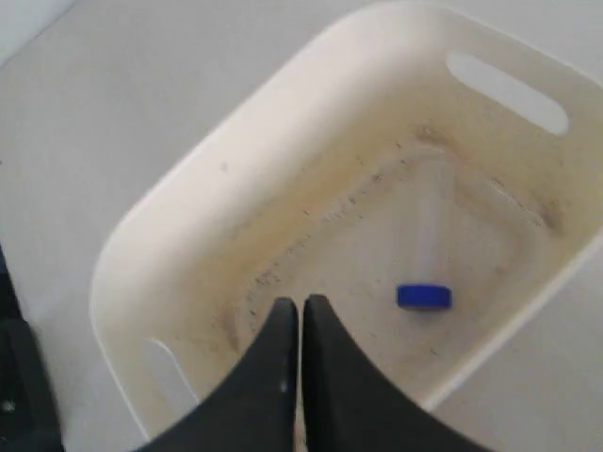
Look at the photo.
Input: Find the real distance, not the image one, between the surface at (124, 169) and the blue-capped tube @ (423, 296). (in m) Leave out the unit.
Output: 0.323
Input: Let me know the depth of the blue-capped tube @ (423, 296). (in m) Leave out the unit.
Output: 0.313
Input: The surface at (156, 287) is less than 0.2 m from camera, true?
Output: No
